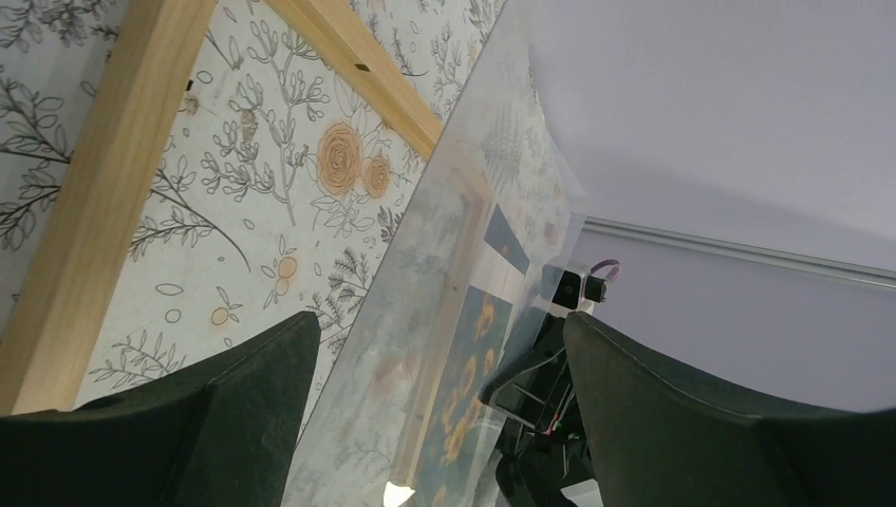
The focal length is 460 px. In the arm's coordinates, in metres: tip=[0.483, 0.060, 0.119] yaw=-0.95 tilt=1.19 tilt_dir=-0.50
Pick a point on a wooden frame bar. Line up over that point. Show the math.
Wooden frame bar: pixel (54, 326)
Spot straight below the gripper: (215, 257)
Gap right in the picture ≈ -0.064 m
Gap up in the picture ≈ 0.009 m (measured in the arm's xy plane; from this camera angle, the point appears below the landing spot)
Picture right, in the arm's axes = (cos(yaw), sin(yaw)) = (cos(-0.95), sin(-0.95)) = (0.582, -0.813)
Picture up, in the arm's axes = (-sin(yaw), cos(yaw)) = (0.813, 0.582)
Move = gap right × picture right + gap up × picture up = -0.064 × (0.582, -0.813) + 0.009 × (0.813, 0.582) = (-0.030, 0.057) m
Target = tip + move = (0.483, 0.060) + (-0.030, 0.057) = (0.453, 0.117) m
Length of the move = √((-0.030)² + 0.057²) = 0.064 m
Lined up to begin with (within 0.02 m)? 0.064 ≥ 0.02, so no
